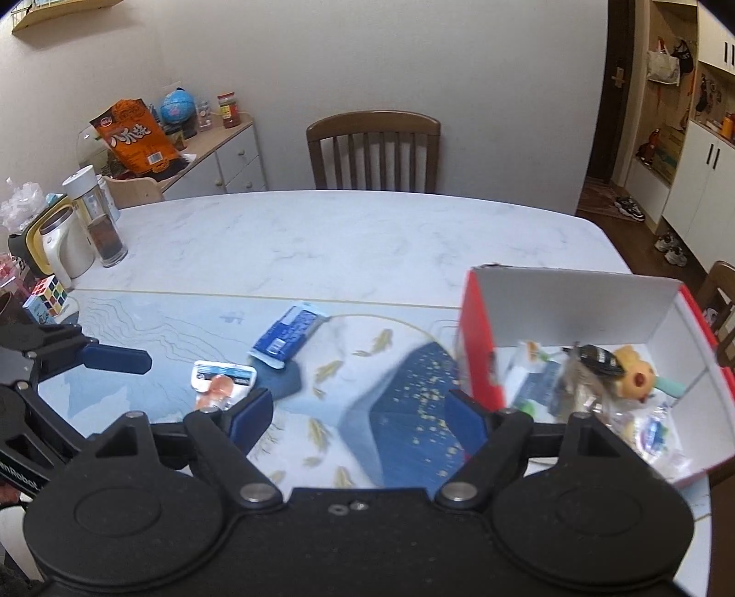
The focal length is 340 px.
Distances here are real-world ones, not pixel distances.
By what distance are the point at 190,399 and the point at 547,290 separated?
15.21 inches

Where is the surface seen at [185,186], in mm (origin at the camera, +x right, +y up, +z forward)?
(-472, 344, 796)

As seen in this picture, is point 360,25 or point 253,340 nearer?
point 253,340

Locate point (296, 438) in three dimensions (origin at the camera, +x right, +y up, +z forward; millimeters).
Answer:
(-59, -116, 302)

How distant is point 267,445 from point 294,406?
4.8 centimetres

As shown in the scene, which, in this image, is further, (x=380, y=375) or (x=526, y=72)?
(x=526, y=72)

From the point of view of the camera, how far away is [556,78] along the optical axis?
2.650 ft

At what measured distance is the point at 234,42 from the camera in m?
0.870

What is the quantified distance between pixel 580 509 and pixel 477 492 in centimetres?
2.0

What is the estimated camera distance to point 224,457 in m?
0.067

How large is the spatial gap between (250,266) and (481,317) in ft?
1.170

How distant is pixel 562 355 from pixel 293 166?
122.4 centimetres

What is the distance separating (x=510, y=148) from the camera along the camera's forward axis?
104.4cm

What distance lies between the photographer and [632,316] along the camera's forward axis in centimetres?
30.4

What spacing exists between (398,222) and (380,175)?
28.50 inches

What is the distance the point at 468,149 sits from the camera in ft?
3.551

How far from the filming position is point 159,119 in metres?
0.970

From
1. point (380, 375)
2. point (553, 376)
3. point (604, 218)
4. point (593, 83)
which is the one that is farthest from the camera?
point (604, 218)

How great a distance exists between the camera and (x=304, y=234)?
536 mm

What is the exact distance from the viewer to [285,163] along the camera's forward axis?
123.4 centimetres

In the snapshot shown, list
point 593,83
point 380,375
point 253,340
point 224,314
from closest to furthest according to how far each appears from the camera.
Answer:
point 380,375 → point 253,340 → point 224,314 → point 593,83

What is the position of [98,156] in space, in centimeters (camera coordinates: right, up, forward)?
(-74.0, 44.5, 68.2)

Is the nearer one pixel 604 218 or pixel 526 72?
pixel 526 72
